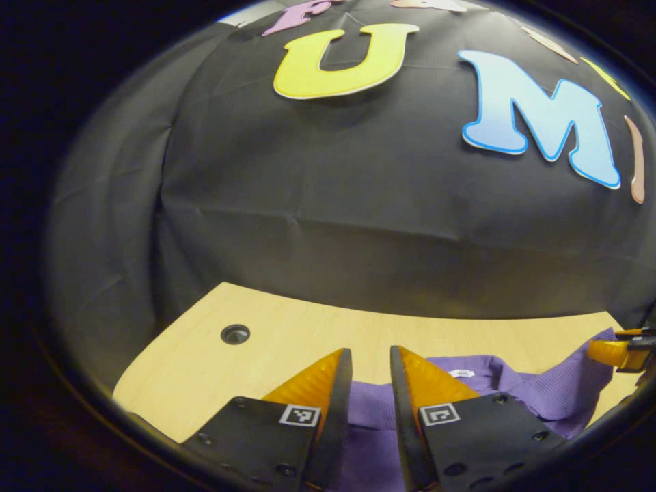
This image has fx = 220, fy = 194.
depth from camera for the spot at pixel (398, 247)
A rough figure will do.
Roughly 37 centimetres.
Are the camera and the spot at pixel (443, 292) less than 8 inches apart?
Nope.
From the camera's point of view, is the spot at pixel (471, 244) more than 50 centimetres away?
Nope.
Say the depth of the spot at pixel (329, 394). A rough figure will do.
Around 8 centimetres.
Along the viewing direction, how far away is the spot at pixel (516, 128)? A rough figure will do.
Depth: 22 centimetres.
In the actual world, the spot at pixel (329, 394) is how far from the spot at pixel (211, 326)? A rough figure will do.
~37 centimetres
